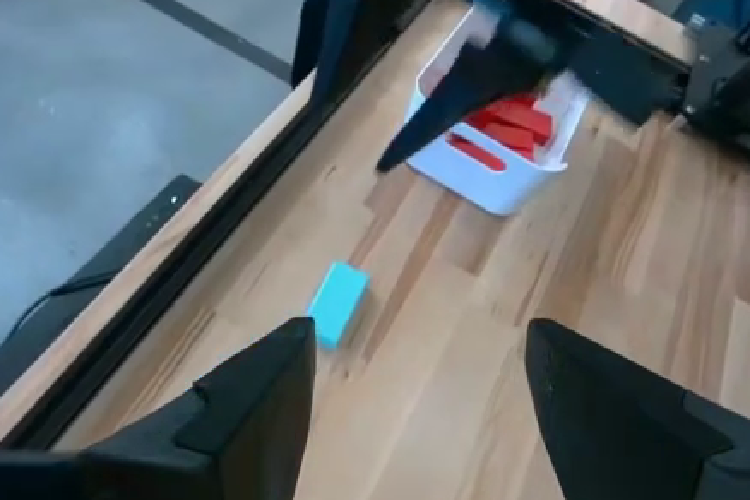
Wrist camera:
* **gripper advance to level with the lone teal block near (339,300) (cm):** 27
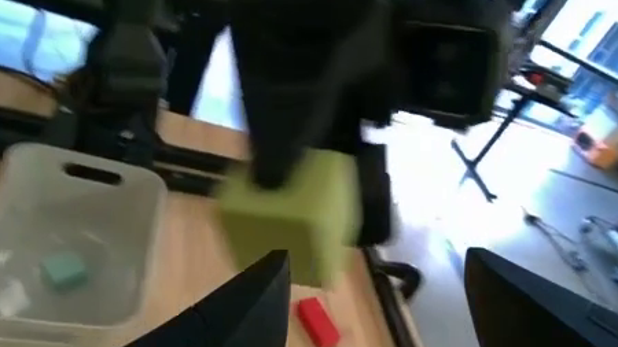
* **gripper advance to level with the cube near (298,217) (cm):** 1
